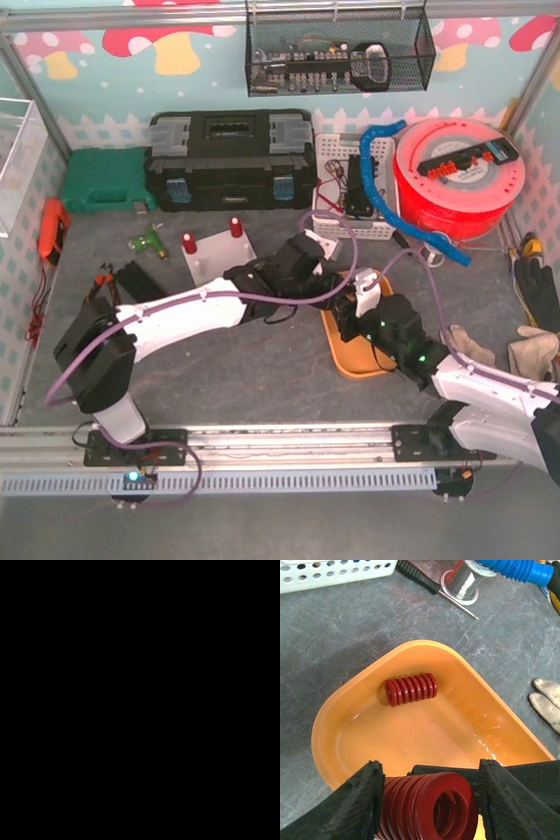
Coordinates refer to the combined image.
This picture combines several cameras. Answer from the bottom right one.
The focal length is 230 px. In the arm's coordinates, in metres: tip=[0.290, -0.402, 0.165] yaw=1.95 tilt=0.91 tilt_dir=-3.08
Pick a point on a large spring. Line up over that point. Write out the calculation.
Large spring: at (429, 808)
Spot straight below the gripper: (434, 782)
Error right in the image ≈ -0.006 m
Error up in the image ≈ -0.010 m
Image right, in the arm's axes = (cos(yaw), sin(yaw)) = (cos(1.95), sin(1.95)) = (-0.370, 0.929)
Image up, in the arm's axes = (-sin(yaw), cos(yaw)) = (-0.929, -0.370)
Move = error right × image right + error up × image up = -0.006 × (-0.370, 0.929) + (-0.010) × (-0.929, -0.370) = (0.012, -0.002) m
Target = tip + move = (0.290, -0.402) + (0.012, -0.002) = (0.302, -0.404) m
Distance to move = √(0.012² + (-0.002)²) = 0.012 m
Lined up before moving (within 0.02 m)? 0.012 < 0.02, so yes
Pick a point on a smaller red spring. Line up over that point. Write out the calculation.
Smaller red spring: at (412, 689)
Spot straight below the gripper: (434, 782)
Error right in the image ≈ 0.020 m (as if seen from straight overhead; perspective puts the point's pixel left of the landing spot)
Error up in the image ≈ 0.100 m
Image right, in the arm's axes = (cos(yaw), sin(yaw)) = (cos(1.95), sin(1.95)) = (-0.370, 0.929)
Image up, in the arm's axes = (-sin(yaw), cos(yaw)) = (-0.929, -0.370)
Move = error right × image right + error up × image up = 0.020 × (-0.370, 0.929) + 0.100 × (-0.929, -0.370) = (-0.100, -0.018) m
Target = tip + move = (0.290, -0.402) + (-0.100, -0.018) = (0.190, -0.420) m
Distance to move = √((-0.100)² + (-0.018)²) = 0.102 m
Lined up before moving (within 0.02 m)? 0.102 ≥ 0.02, so no
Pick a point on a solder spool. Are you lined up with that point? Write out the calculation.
Solder spool: at (463, 582)
Spot straight below the gripper: (434, 782)
Error right in the image ≈ 0.087 m
Error up in the image ≈ 0.274 m
Image right, in the arm's axes = (cos(yaw), sin(yaw)) = (cos(1.95), sin(1.95)) = (-0.370, 0.929)
Image up, in the arm's axes = (-sin(yaw), cos(yaw)) = (-0.929, -0.370)
Move = error right × image right + error up × image up = 0.087 × (-0.370, 0.929) + 0.274 × (-0.929, -0.370) = (-0.287, -0.021) m
Target = tip + move = (0.290, -0.402) + (-0.287, -0.021) = (0.003, -0.423) m
Distance to move = √((-0.287)² + (-0.021)²) = 0.288 m
Lined up (within 0.02 m)? 0.288 ≥ 0.02, so no
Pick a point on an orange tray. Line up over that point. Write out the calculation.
Orange tray: at (359, 694)
Spot straight below the gripper: (434, 782)
Error right in the image ≈ -0.031 m
Error up in the image ≈ 0.087 m
Image right, in the arm's axes = (cos(yaw), sin(yaw)) = (cos(1.95), sin(1.95)) = (-0.370, 0.929)
Image up, in the arm's axes = (-sin(yaw), cos(yaw)) = (-0.929, -0.370)
Move = error right × image right + error up × image up = -0.031 × (-0.370, 0.929) + 0.087 × (-0.929, -0.370) = (-0.069, -0.061) m
Target = tip + move = (0.290, -0.402) + (-0.069, -0.061) = (0.221, -0.463) m
Distance to move = √((-0.069)² + (-0.061)²) = 0.092 m
Lined up before moving (within 0.02 m)? 0.092 ≥ 0.02, so no
